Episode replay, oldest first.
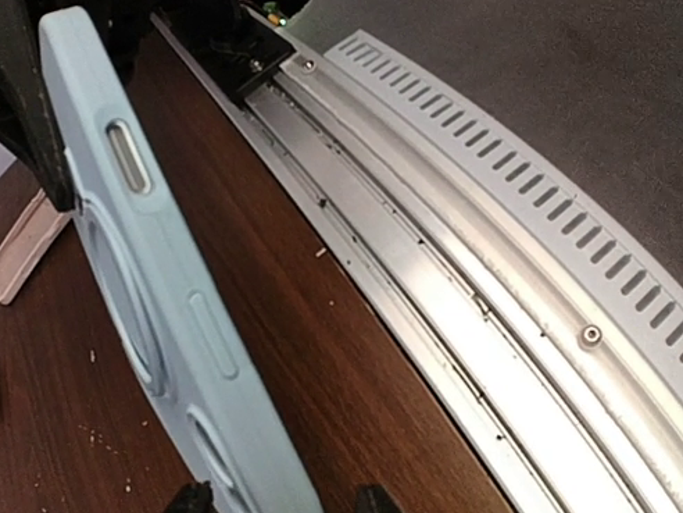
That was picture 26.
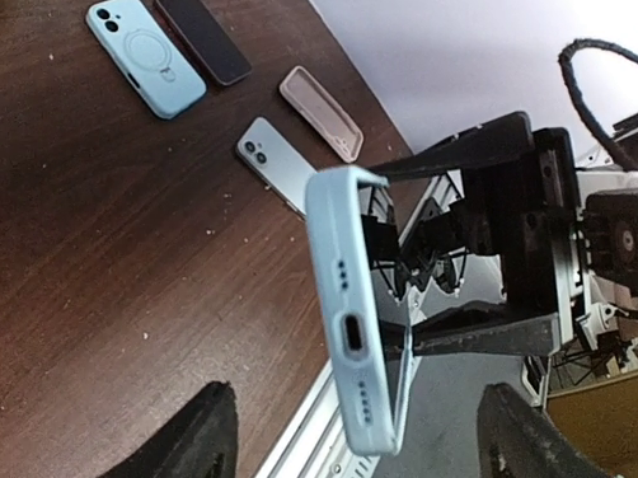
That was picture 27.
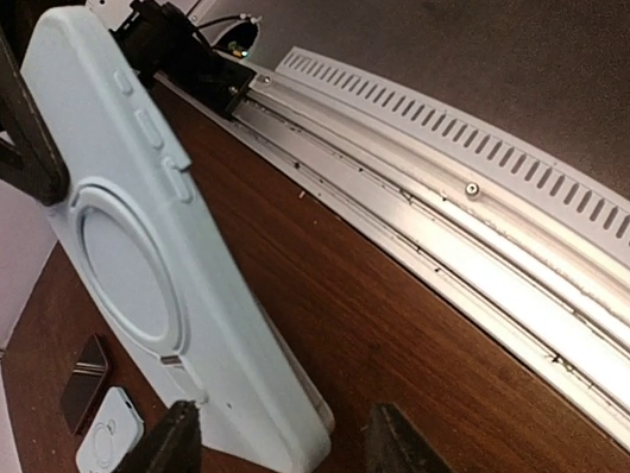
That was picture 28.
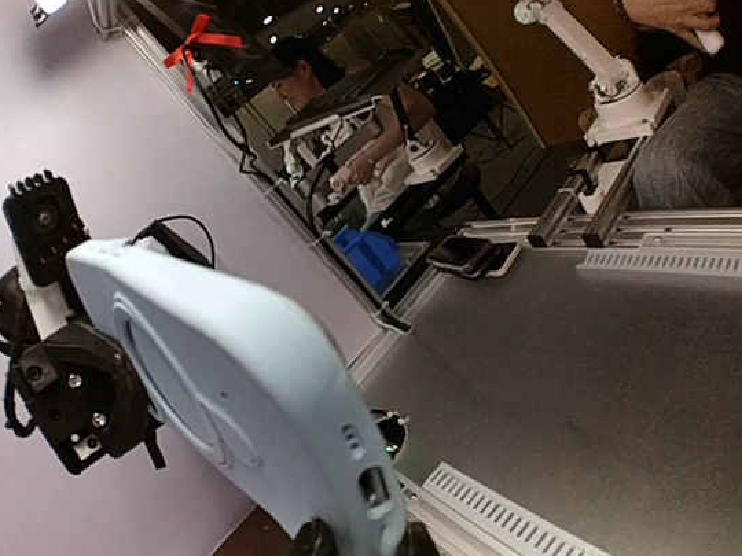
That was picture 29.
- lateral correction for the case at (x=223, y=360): Left
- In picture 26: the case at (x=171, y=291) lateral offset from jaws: 22 millimeters to the left
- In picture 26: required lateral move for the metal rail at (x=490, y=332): Right
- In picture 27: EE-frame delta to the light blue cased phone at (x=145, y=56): 222 millimeters to the left, 46 millimeters up and 350 millimeters forward
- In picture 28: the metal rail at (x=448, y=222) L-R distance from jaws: 119 millimeters to the right
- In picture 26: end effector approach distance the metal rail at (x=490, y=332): 115 millimeters
